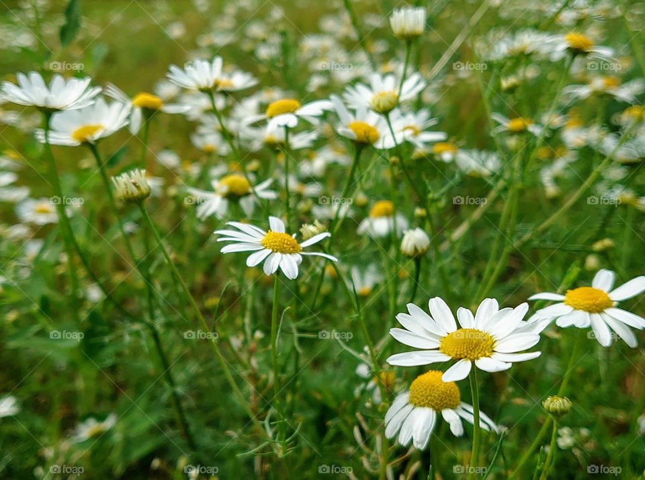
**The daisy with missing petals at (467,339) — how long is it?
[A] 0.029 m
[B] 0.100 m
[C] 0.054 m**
[A] 0.029 m

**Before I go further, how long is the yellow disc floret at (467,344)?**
0.011 m.

